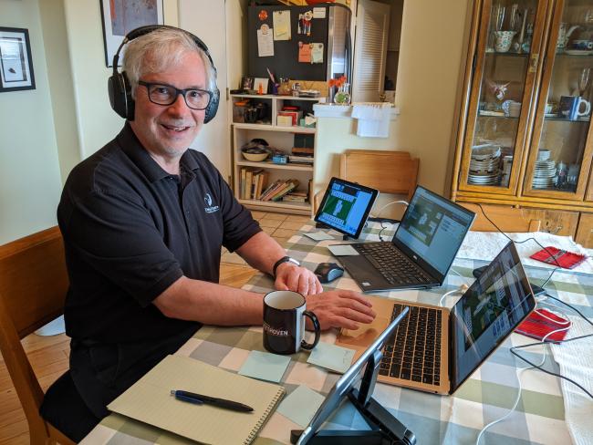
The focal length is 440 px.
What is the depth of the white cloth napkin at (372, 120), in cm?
284.4
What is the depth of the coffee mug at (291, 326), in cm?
90.1
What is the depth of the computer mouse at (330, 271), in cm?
129.3
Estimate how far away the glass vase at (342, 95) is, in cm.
303.5
